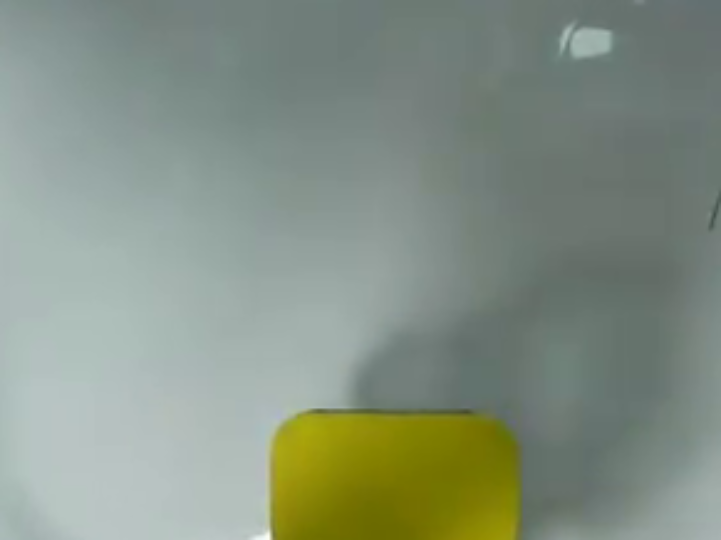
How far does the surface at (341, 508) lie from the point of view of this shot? Estimated at 9.0 centimeters.
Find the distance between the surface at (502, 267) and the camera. Depth: 15.8 centimeters.
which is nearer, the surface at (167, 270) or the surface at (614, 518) Closer: the surface at (614, 518)
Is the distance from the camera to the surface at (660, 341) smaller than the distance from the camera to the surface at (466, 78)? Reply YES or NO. YES.
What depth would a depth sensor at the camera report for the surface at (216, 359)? The camera is 16.2 centimeters from the surface at (216, 359).
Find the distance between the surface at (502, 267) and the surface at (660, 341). Straight line: 5.5 centimeters.
